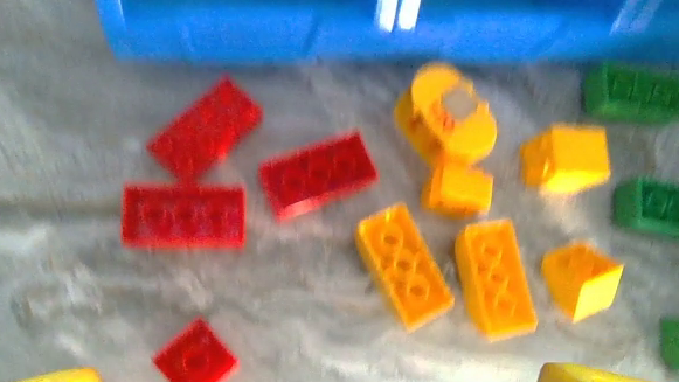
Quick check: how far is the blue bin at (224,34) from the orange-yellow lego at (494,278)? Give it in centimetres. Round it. 21 centimetres
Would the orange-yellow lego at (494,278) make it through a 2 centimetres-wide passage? no
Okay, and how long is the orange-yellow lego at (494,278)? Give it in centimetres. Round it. 7 centimetres
